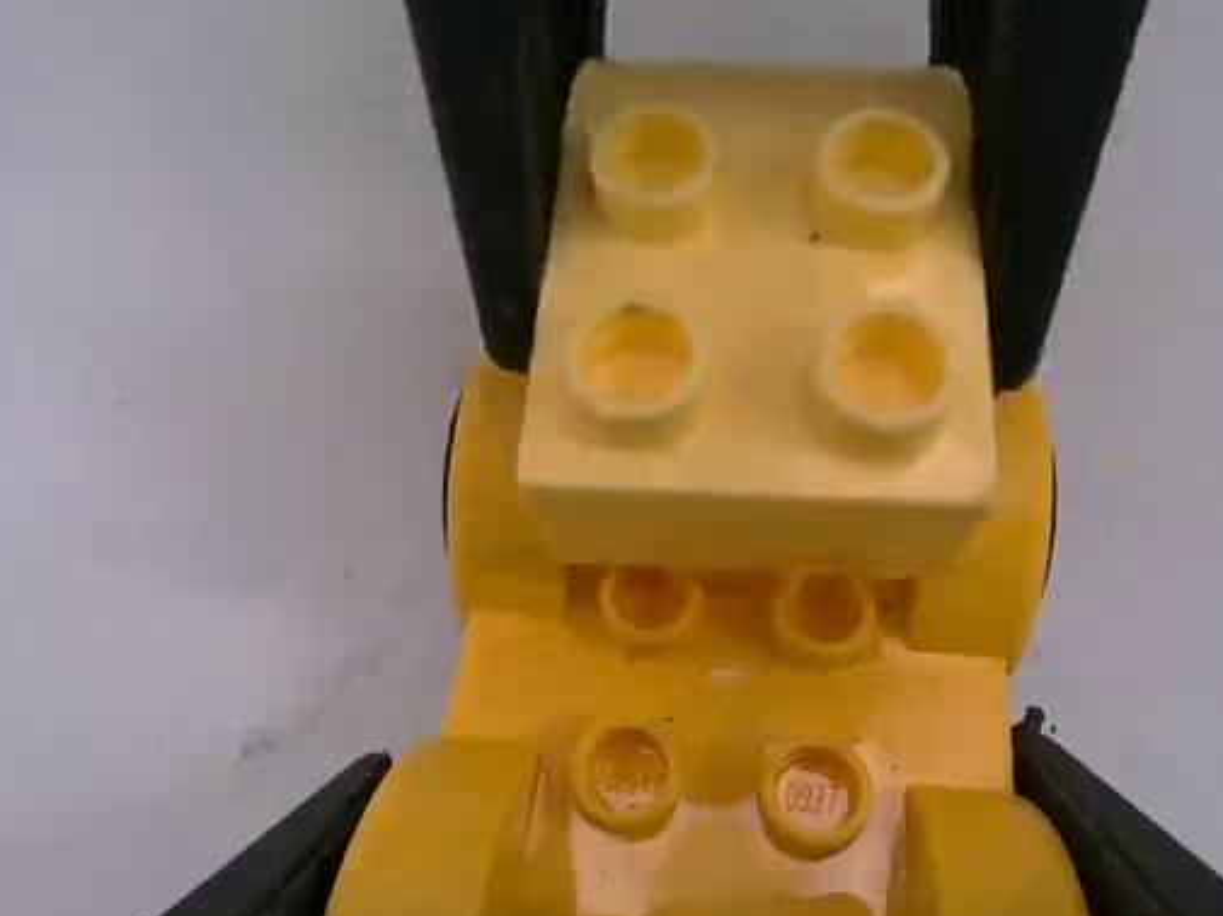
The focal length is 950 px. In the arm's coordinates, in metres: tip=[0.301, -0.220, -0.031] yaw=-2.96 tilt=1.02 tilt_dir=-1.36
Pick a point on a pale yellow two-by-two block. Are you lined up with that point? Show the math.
Pale yellow two-by-two block: at (759, 325)
Going straight down, the gripper lands at: (698, 796)
Offset right in the image ≈ 0.006 m
Offset up in the image ≈ 0.022 m
Image right, in the arm's axes = (cos(yaw), sin(yaw)) = (cos(-2.96), sin(-2.96)) = (-0.984, -0.181)
Image up, in the arm's axes = (-sin(yaw), cos(yaw)) = (0.181, -0.984)
Move = offset right * image right + offset up * image up = 0.006 * (-0.984, -0.181) + 0.022 * (0.181, -0.984) = (-0.002, -0.023) m
Goal = tip + move = (0.301, -0.220) + (-0.002, -0.023) = (0.299, -0.243) m
Distance to move = sqrt((-0.002)^2 + (-0.023)^2) = 0.023 m
Lined up (within 0.02 m)? 0.023 >= 0.02, so no
